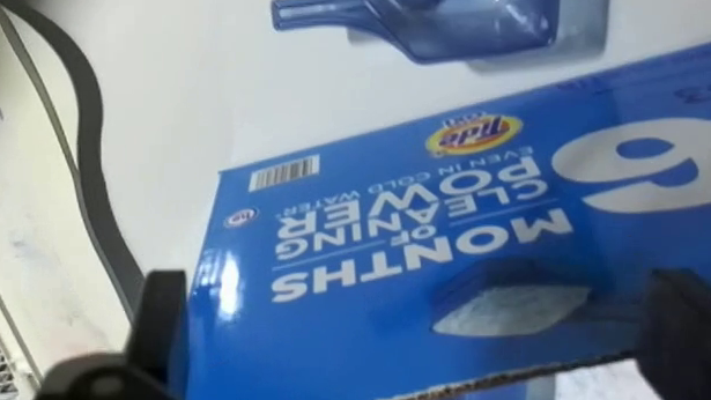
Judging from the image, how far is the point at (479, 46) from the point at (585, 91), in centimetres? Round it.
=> About 7 centimetres
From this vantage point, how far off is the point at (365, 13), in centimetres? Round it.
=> About 39 centimetres
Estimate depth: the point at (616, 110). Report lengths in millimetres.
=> About 423 millimetres
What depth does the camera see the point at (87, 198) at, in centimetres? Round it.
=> About 49 centimetres
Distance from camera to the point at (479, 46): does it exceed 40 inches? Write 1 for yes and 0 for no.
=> 0
